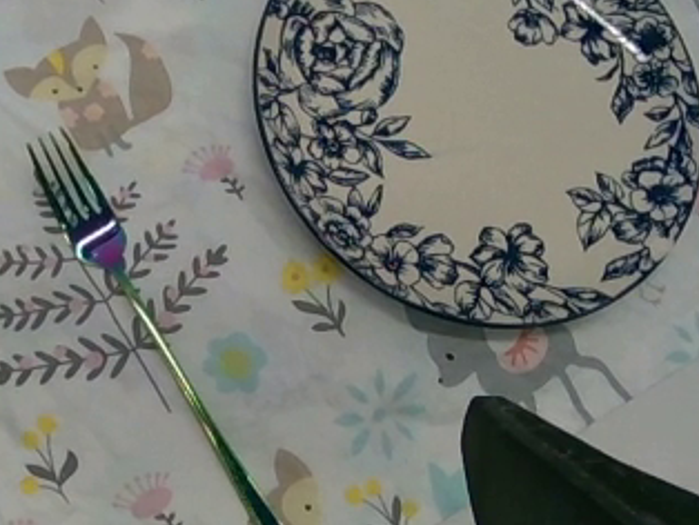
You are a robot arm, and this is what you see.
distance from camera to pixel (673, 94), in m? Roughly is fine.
~0.44 m
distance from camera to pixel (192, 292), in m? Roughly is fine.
~0.37 m
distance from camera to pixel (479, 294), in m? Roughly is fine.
~0.39 m
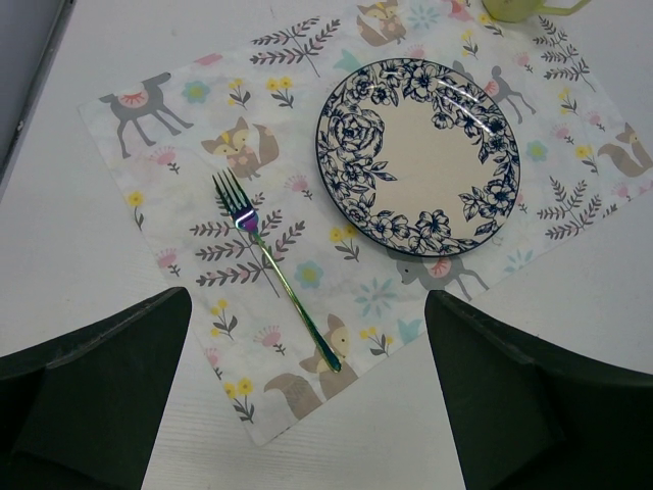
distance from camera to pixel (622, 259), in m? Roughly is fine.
~0.43 m
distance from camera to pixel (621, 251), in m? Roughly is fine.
~0.44 m
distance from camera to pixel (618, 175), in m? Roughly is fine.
~0.46 m
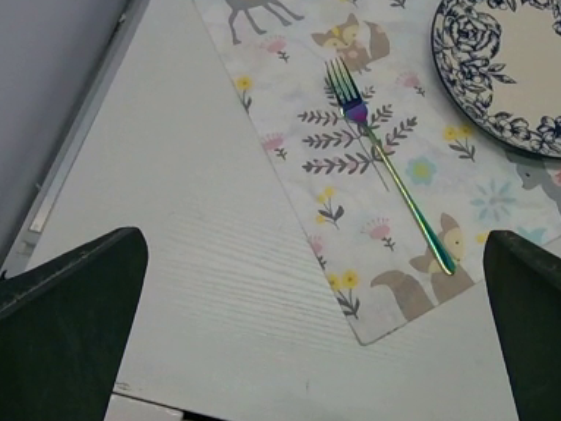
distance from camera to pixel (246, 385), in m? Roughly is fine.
~0.42 m
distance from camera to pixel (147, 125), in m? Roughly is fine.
~0.49 m
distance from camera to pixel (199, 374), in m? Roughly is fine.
~0.42 m
